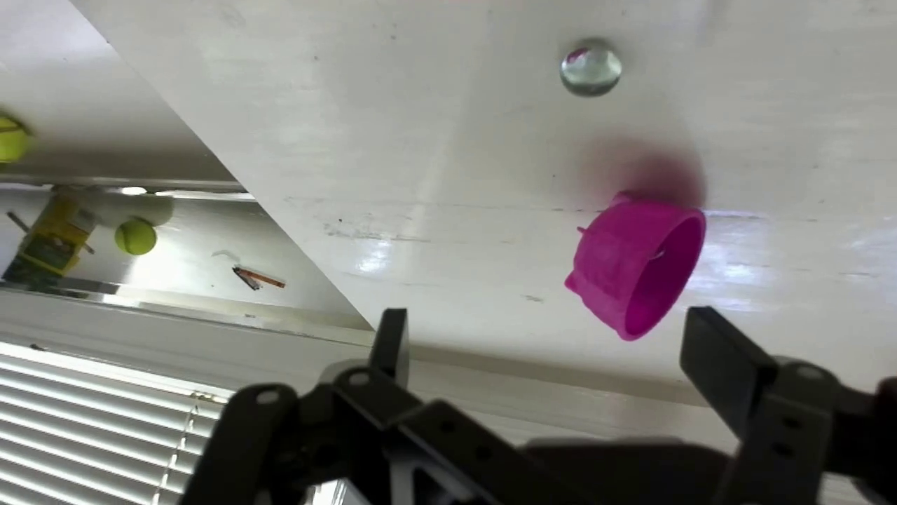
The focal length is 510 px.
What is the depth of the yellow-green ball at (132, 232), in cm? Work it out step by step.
Actual size ≈ 5.8 cm
Edges: (127, 221), (143, 253)
Size in pixels = √((143 − 127)² + (253 − 221)²) = 36 px
Depth = focal length × actual size ÷ size in pixels = 510 × 5.8 ÷ 36 = 82.2 cm
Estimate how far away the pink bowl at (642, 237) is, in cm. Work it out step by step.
Actual size ≈ 5.2 cm
Edges: (615, 329), (650, 201)
Size in pixels = √((650 − 615)² + (329 − 201)²) = 133 px
Depth = focal length × actual size ÷ size in pixels = 510 × 5.2 ÷ 133 = 19.9 cm
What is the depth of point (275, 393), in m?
0.11
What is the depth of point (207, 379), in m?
0.51
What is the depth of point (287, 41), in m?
0.19
